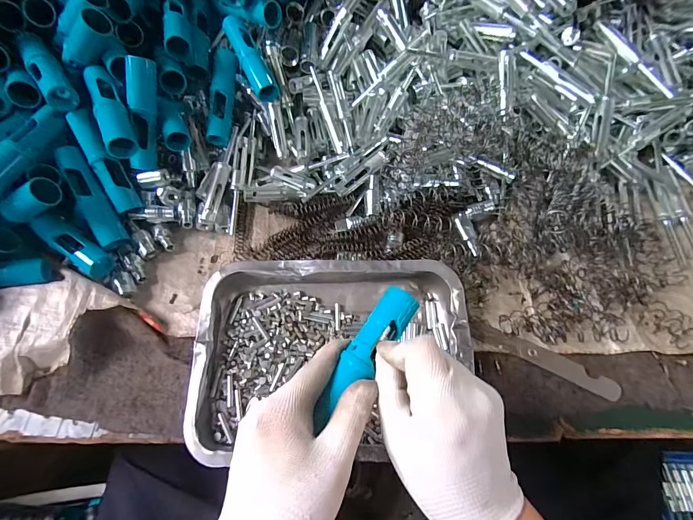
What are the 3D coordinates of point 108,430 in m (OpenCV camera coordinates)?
(-0.227, 0.163, 0.341)

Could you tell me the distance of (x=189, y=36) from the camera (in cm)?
44.5

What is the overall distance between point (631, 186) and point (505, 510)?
400mm

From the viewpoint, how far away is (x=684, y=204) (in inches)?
16.28

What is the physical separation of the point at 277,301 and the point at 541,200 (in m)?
0.33

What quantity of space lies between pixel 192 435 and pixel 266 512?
138mm

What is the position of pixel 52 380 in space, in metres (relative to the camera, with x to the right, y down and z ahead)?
(-0.297, 0.122, 0.359)

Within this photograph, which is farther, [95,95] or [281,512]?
[95,95]

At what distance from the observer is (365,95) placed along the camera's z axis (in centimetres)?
48.2

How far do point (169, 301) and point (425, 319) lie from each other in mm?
285

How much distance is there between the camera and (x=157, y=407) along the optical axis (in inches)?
13.64

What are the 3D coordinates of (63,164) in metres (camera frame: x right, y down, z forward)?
(-0.316, -0.107, 0.397)

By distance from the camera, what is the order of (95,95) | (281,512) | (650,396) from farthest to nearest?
(95,95)
(650,396)
(281,512)

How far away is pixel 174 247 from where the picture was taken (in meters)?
0.44

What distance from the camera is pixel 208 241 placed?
1.460ft

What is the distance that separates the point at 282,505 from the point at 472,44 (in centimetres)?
53.8

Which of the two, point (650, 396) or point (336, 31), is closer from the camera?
point (650, 396)

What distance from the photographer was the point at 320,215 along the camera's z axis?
43.5 centimetres

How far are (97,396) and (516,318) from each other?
42.8 centimetres

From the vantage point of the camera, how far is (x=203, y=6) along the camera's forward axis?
0.50 m

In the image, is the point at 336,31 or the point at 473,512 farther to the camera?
the point at 336,31

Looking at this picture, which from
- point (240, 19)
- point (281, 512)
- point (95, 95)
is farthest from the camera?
point (240, 19)

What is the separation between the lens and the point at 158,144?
43.3 centimetres
